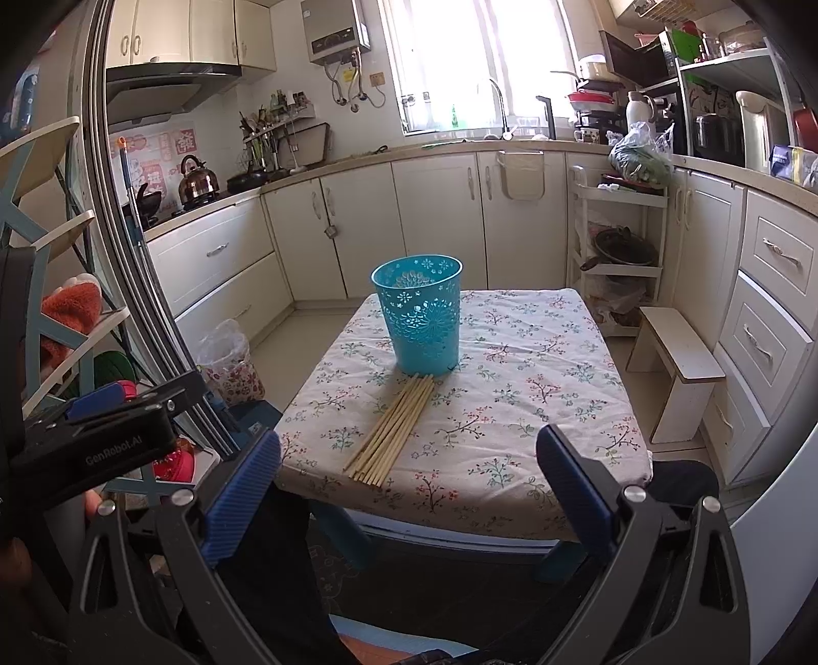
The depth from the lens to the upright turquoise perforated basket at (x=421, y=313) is 41.3 cm.
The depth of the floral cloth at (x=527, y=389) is 42.1 cm.
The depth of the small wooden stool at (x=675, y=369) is 60.0 cm.
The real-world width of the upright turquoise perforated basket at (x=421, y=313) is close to 11.2 cm.
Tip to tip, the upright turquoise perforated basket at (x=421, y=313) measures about 19.4 cm.
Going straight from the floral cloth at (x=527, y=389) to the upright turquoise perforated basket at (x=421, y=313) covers 18.5 cm.
